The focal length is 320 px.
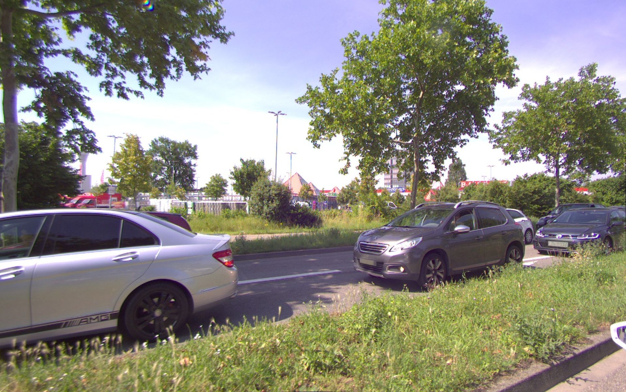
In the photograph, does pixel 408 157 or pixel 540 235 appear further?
pixel 408 157

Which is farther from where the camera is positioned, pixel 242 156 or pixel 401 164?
pixel 242 156

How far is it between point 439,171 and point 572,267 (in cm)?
1280

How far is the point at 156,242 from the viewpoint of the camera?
11.8 ft

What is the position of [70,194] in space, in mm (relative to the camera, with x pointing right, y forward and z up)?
(-12527, 16425, 203)

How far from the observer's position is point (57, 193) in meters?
15.9

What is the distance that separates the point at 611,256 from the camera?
6.64 meters

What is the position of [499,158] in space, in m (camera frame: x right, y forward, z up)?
(14.33, 24.92, 2.93)

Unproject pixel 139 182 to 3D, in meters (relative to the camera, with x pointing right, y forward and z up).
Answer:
(-12.75, 23.31, 1.08)

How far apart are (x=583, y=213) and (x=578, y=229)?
3230mm

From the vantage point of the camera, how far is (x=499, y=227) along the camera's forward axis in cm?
680

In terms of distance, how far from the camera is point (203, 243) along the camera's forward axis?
151 inches

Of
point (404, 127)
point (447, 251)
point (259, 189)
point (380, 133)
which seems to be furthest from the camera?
point (259, 189)

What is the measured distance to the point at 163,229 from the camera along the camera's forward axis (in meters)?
3.69

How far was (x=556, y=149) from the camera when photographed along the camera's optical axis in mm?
25015

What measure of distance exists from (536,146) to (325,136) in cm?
1622

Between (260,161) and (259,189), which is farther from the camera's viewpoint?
(260,161)

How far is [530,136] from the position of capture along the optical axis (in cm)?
2172

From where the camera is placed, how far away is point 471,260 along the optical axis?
6231 millimetres

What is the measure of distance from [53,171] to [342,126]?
13545 millimetres

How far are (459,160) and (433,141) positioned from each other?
1972 mm

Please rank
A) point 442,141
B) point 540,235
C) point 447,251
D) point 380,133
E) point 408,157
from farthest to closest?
point 408,157 > point 442,141 > point 380,133 > point 540,235 > point 447,251

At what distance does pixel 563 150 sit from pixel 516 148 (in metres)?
4.02
